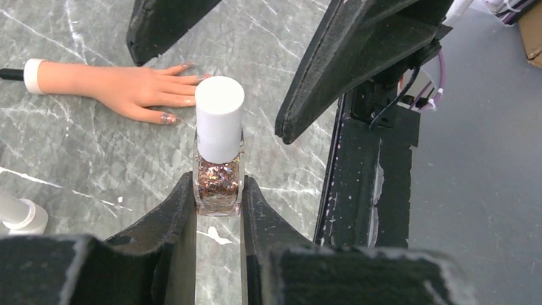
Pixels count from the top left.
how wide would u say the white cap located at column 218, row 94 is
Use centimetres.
1.4
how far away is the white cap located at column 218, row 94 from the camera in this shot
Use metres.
0.098
